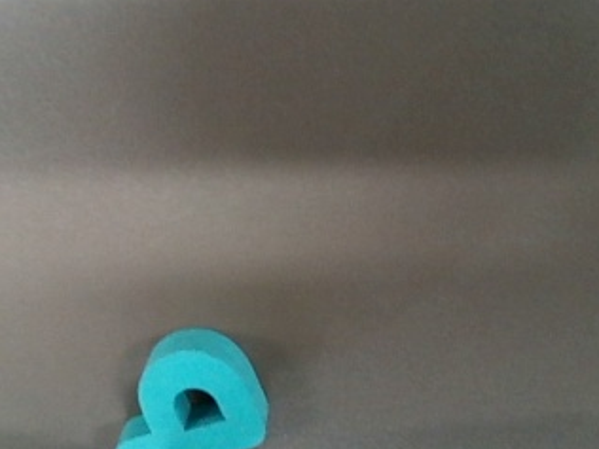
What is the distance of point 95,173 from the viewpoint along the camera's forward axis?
0.428ft

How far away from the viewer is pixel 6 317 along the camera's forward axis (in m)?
0.14

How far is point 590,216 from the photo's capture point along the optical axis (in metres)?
0.13

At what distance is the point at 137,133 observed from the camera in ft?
0.42

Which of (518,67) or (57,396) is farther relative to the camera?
(57,396)

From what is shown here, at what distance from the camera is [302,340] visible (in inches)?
5.65

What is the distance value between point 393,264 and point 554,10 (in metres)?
0.05

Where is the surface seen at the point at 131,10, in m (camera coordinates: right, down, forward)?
(-0.028, -0.035, 0.120)

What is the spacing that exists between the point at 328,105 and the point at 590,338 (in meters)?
0.07

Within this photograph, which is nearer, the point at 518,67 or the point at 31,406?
the point at 518,67

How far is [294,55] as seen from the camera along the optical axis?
0.12m

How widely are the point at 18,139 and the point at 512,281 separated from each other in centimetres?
9.4

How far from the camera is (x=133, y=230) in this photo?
135 mm

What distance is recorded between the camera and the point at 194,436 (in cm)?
14.3

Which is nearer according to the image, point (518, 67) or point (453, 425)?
point (518, 67)

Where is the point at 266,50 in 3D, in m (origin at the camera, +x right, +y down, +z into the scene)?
(-0.006, -0.029, 0.123)

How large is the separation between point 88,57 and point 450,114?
0.204 ft

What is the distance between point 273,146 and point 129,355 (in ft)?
0.17

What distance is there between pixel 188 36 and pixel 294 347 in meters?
0.06

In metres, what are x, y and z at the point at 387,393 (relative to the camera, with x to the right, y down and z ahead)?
(0.017, 0.034, 0.148)

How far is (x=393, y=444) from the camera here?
0.502ft
